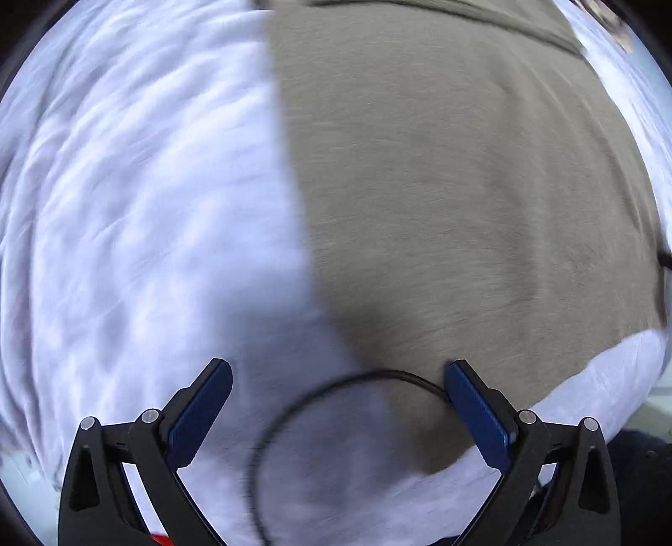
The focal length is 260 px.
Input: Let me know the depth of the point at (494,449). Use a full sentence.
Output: Seen from the camera, the point at (494,449) lies at a depth of 61 mm.
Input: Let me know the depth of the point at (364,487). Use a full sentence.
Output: Seen from the camera, the point at (364,487) lies at a depth of 126 mm.
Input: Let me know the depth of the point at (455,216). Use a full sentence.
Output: Seen from the camera, the point at (455,216) lies at a depth of 123 mm.
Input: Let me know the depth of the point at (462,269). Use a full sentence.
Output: Seen from the camera, the point at (462,269) lies at a depth of 124 mm.
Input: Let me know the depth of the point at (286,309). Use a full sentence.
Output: Seen from the camera, the point at (286,309) lies at a depth of 129 mm.
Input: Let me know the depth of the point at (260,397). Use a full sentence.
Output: Seen from the camera, the point at (260,397) lies at a depth of 127 mm.
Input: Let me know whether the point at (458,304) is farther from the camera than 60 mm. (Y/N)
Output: Y.
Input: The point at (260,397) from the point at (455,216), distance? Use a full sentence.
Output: The vector from the point at (260,397) to the point at (455,216) has a length of 142 mm.
